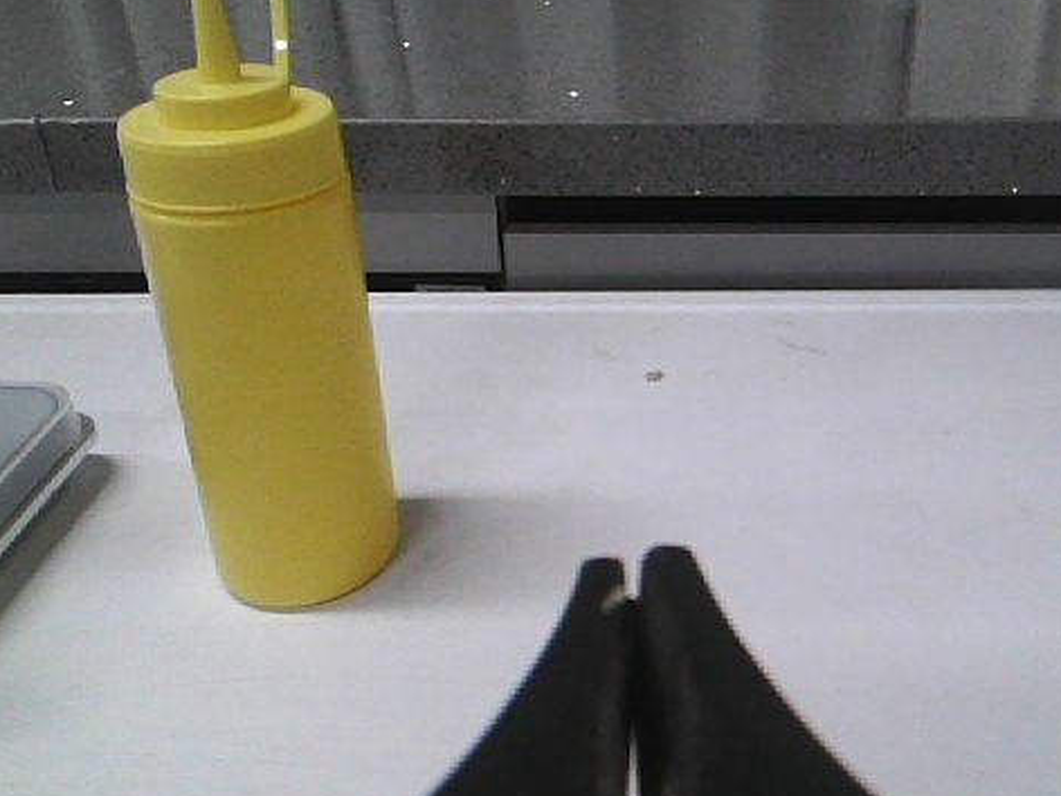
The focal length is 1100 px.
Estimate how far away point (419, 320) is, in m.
0.57
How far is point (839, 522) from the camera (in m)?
0.41
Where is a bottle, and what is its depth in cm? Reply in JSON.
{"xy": [241, 185], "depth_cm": 30.4}
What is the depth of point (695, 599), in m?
0.10
